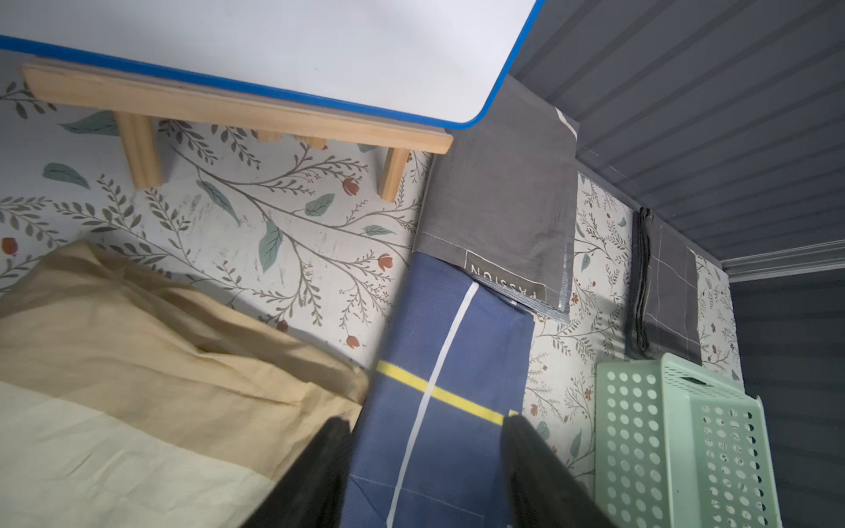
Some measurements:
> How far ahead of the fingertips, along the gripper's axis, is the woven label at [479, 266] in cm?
21.0
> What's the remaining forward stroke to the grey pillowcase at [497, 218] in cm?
25.3
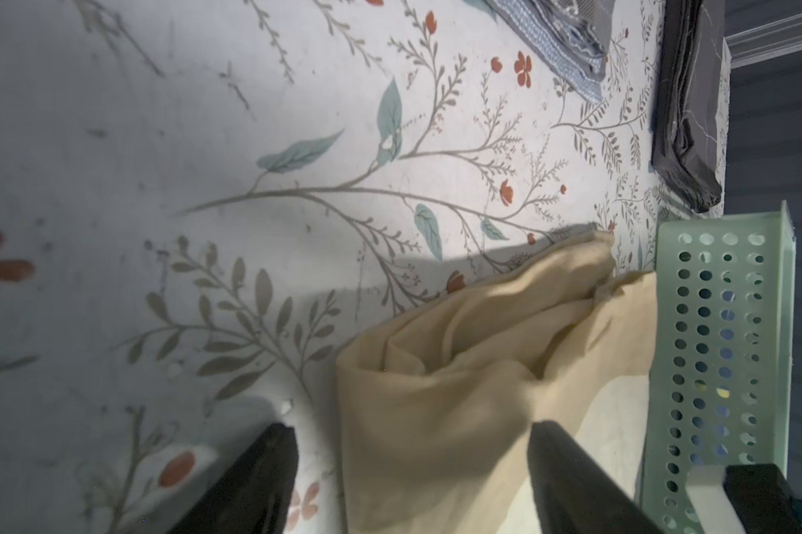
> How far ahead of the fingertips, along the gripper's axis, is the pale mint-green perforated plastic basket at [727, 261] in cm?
18.6
